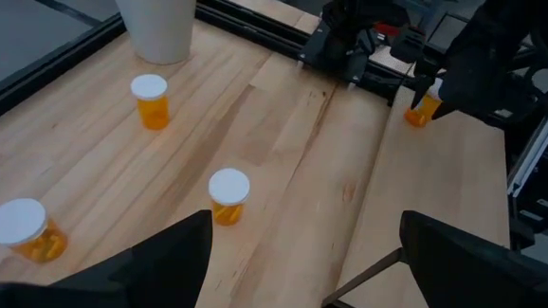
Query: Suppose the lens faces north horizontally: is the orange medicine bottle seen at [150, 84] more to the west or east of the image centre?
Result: west
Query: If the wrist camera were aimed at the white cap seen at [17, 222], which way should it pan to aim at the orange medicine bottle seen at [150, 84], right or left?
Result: right
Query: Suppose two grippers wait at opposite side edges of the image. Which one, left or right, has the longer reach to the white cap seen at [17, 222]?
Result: right
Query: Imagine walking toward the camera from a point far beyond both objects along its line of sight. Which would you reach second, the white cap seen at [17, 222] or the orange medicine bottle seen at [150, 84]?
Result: the white cap
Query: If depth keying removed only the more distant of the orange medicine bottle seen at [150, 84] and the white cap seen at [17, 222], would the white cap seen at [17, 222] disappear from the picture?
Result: no
